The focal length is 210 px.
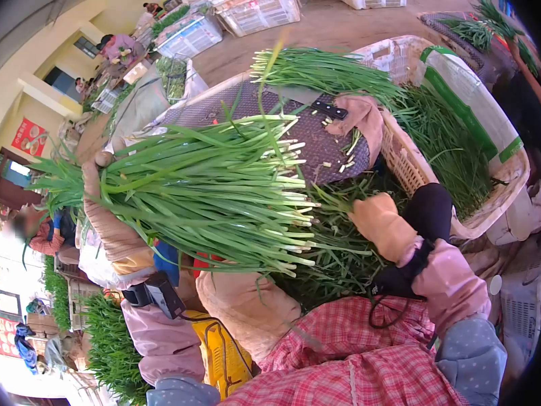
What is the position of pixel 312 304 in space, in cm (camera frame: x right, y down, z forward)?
(10.9, 25.4, 47.5)

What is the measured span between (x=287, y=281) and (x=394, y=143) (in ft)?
1.662

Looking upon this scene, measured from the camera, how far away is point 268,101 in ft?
1.891

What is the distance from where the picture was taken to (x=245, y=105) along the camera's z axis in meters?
0.597

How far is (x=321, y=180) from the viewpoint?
1.514ft

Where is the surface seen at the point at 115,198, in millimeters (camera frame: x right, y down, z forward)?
(-183, -5, 198)

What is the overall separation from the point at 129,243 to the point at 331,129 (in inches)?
18.87

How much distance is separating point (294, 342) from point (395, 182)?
0.604m

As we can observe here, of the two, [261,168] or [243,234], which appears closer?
[243,234]

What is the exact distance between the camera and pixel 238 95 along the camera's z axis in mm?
621

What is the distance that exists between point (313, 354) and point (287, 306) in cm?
16.0

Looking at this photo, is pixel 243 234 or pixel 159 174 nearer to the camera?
pixel 159 174

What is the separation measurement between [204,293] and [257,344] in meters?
0.164

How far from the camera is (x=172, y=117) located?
724mm

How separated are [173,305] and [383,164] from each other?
2.430 ft

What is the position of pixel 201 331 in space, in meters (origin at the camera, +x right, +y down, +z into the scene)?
(-0.186, 0.363, 0.482)

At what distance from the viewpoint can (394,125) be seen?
1.449ft

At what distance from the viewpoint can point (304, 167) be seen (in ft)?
1.557

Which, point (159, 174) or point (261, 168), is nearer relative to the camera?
point (159, 174)

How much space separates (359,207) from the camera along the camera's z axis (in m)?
0.374

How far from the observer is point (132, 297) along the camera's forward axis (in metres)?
0.213
